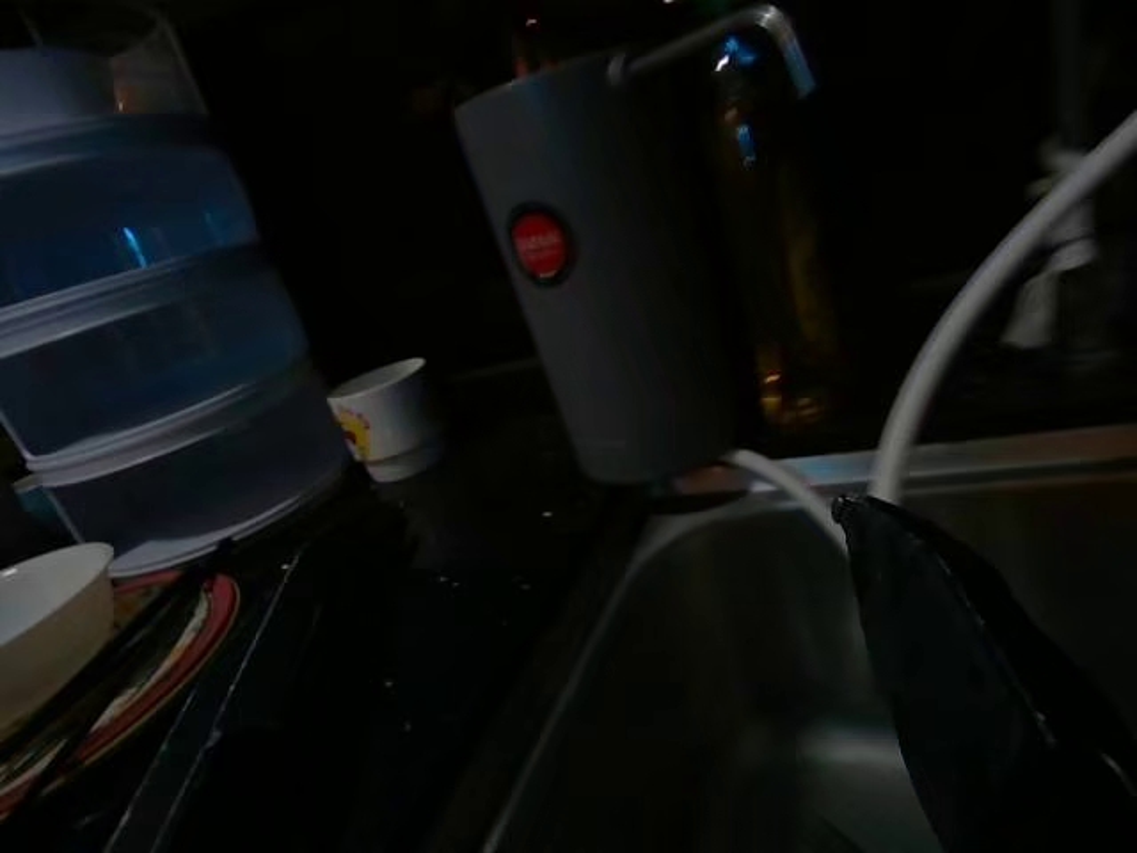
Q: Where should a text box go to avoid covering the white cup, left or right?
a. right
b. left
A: a. right
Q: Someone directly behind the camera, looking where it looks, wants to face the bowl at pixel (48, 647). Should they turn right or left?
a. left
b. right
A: a. left
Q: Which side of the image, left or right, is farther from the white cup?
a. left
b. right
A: b. right
